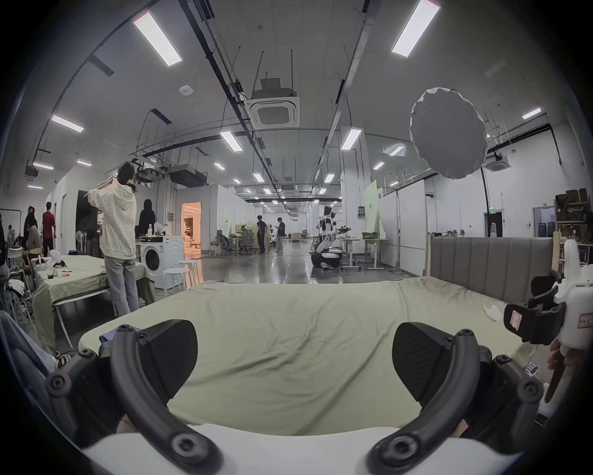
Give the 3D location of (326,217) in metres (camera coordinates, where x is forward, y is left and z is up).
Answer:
(4.350, -0.767, 0.521)

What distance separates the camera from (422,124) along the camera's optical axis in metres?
1.13

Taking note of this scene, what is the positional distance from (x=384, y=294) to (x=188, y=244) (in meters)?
8.25

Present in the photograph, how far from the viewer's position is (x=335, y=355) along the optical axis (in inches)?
17.94

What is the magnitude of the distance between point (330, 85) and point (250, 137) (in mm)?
2917

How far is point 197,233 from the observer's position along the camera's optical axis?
23.394ft

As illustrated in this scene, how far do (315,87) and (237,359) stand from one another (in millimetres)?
6121

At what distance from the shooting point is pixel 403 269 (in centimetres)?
325.3

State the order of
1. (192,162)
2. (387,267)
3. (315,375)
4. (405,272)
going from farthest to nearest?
(192,162) → (387,267) → (405,272) → (315,375)

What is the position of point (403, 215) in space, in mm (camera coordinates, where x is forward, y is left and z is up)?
(3234, -2251, 488)

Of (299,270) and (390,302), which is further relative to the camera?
(299,270)

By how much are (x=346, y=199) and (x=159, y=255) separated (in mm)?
6141

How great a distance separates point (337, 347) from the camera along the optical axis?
49.5 centimetres

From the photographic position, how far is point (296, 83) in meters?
3.82

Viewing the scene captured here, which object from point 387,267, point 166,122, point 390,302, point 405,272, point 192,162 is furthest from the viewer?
point 192,162

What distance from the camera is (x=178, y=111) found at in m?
4.16

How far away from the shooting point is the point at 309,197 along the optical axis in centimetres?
839.8

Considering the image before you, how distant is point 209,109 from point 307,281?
20.567ft

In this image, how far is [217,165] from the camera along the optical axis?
8.22m

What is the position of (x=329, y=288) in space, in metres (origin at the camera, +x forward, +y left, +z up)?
(1.180, -0.230, -0.352)

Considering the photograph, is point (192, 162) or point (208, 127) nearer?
point (208, 127)

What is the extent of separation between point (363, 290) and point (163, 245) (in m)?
2.66

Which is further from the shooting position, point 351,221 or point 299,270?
point 351,221
